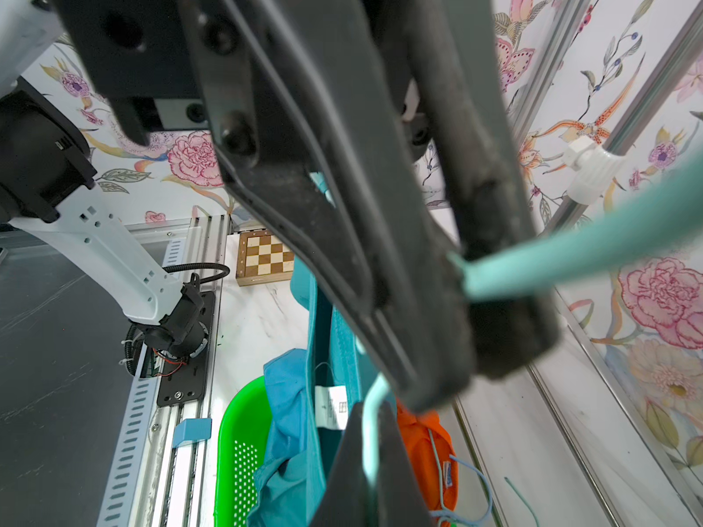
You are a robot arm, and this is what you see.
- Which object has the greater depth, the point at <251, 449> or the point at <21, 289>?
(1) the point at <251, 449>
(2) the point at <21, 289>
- (2) the point at <21, 289>
